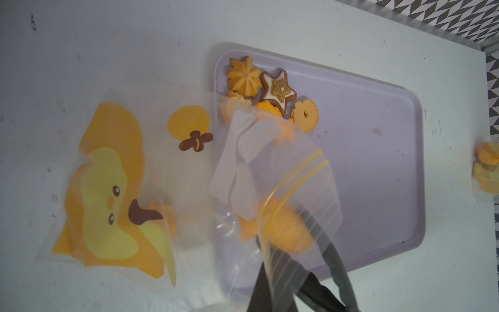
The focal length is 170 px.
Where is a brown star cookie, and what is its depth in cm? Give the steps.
Position in the image: (278, 93)
Edges: (260, 78), (294, 99)
Span in the image = √((294 − 260)² + (99 − 78)²) = 40 px
True span ≈ 5.1 cm
Distance from the camera = focal length × true span ÷ span in the image = 170 × 5.1 ÷ 40 = 21.7 cm
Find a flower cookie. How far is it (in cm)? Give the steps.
Position in the image: (243, 75)
Edges: (228, 77), (259, 76)
Span in the image = √((259 − 228)² + (77 − 76)²) = 31 px
True span ≈ 3.7 cm
Distance from the camera = focal length × true span ÷ span in the image = 170 × 3.7 ÷ 31 = 20.3 cm
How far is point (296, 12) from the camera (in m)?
0.255
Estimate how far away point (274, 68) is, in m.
0.238
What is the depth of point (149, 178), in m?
0.170
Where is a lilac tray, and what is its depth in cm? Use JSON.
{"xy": [368, 132], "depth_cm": 30.3}
